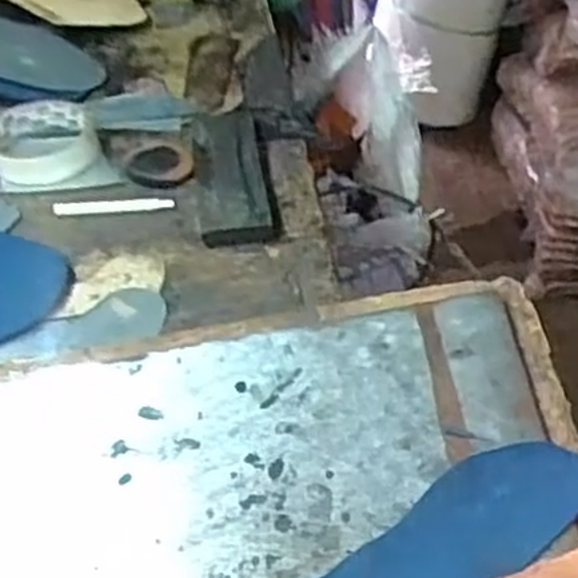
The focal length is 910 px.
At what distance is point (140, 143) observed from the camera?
775 millimetres

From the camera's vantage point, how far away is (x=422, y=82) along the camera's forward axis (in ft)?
3.495

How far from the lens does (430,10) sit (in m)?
2.098

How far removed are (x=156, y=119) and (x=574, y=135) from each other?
1.212 meters

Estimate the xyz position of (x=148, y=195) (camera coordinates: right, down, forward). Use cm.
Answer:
(-10.6, -7.0, 71.9)

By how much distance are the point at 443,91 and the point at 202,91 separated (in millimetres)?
1431

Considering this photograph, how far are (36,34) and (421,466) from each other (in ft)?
2.057

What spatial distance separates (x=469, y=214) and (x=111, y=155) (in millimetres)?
1420

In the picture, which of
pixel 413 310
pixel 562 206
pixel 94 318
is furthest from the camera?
pixel 562 206

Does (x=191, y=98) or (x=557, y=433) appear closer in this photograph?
(x=557, y=433)

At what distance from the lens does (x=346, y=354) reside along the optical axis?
0.535m

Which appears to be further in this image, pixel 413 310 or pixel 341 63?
pixel 341 63

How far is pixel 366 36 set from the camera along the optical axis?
110.7cm

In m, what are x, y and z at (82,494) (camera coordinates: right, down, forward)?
(-0.111, 0.112, 0.498)

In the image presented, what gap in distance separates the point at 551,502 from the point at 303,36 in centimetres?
77.4

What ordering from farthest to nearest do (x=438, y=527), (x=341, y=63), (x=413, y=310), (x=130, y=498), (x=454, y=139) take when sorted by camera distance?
(x=454, y=139)
(x=341, y=63)
(x=413, y=310)
(x=130, y=498)
(x=438, y=527)

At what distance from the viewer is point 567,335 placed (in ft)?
5.791

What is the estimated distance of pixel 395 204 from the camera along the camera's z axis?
3.494ft

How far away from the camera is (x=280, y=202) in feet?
2.301

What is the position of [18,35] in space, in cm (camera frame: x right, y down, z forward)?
(-25.0, -23.4, 90.5)

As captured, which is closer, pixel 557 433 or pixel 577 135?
pixel 557 433

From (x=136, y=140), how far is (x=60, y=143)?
61 mm

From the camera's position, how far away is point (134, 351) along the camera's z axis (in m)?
0.566
